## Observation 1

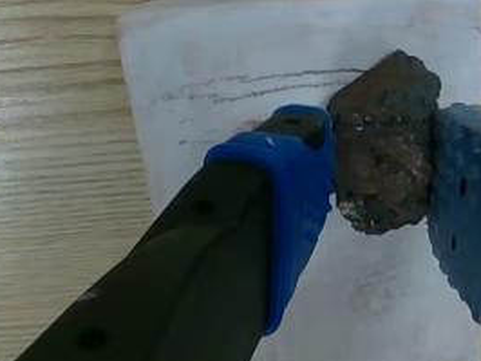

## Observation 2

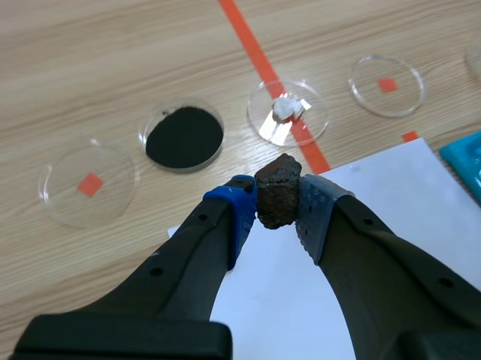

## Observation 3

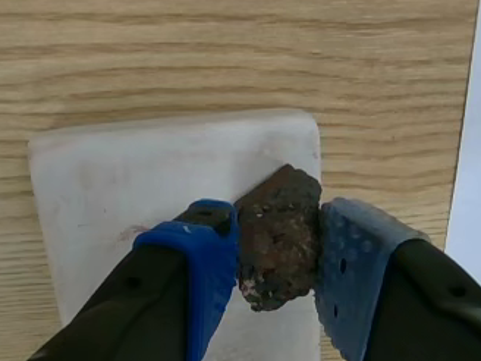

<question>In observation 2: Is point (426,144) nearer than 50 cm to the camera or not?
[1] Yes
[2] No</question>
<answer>[1]</answer>
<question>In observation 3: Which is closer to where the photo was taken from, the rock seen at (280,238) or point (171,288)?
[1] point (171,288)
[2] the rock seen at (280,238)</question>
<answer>[1]</answer>
